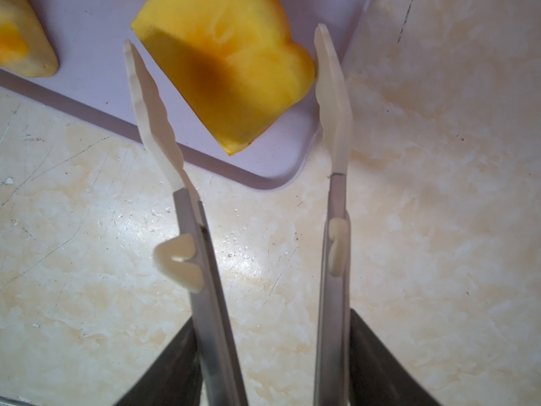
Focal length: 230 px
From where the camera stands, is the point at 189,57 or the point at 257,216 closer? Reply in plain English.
In the depth comparison of the point at 189,57 and the point at 257,216, the closer one is the point at 189,57.
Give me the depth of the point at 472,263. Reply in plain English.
Looking through the camera, the point at 472,263 is about 8.9 inches away.
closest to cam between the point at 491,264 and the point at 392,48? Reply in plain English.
Of the point at 392,48 and the point at 491,264, the one nearer the lens is the point at 392,48.
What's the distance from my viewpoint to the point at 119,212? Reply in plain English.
In camera coordinates, the point at 119,212 has a depth of 8.2 inches.
